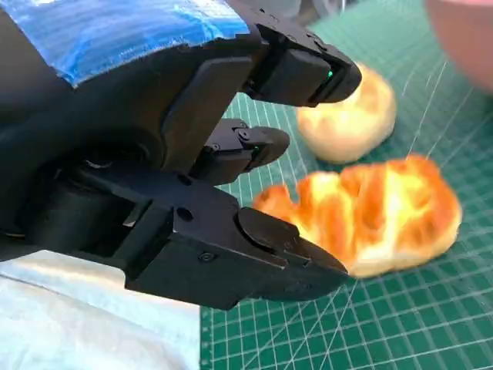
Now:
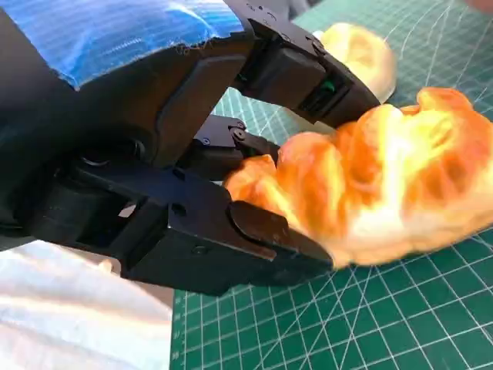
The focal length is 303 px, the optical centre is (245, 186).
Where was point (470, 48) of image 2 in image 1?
[458, 101]
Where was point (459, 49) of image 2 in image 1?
[449, 100]
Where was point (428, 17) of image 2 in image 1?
[432, 59]
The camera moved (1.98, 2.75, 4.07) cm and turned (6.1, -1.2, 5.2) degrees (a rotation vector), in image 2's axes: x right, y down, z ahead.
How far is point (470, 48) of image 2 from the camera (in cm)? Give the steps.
Same point in image 1: (458, 101)
Lens distortion: small
Corrected for the turn = (458, 101) rotated by (-6.1, 1.2, -5.2) degrees = (455, 115)
Disparity in y = 115 - 48 = 67 px
Pixels from centre = 115 - 186 = -71 px
Depth = (focal length * move down - pixels from centre * move ahead) / disparity = (303 * 2.75 - (-71) * 4.07) / 67 = (833.25 - (-288.97)) / 67 = 1122.22 / 67 = 16.7 cm
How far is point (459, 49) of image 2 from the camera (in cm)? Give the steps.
Same point in image 1: (449, 100)
Lens distortion: small
Corrected for the turn = (449, 100) rotated by (-6.1, 1.2, -5.2) degrees = (445, 115)
Disparity in y = 115 - 49 = 66 px
Pixels from centre = 115 - 186 = -71 px
Depth = (focal length * move down - pixels from centre * move ahead) / disparity = (303 * 2.75 - (-71) * 4.07) / 66 = (833.25 - (-288.97)) / 66 = 1122.22 / 66 = 17.0 cm
